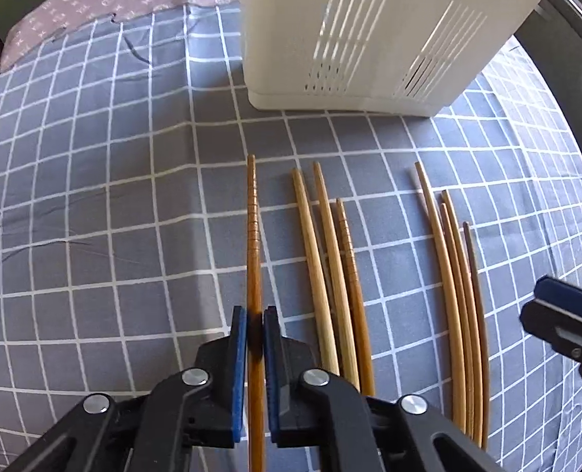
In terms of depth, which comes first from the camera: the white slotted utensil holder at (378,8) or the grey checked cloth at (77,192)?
The white slotted utensil holder.
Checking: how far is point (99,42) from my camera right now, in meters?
0.18 meters.
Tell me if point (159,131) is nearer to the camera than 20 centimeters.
Yep.
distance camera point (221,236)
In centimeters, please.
15 centimeters.
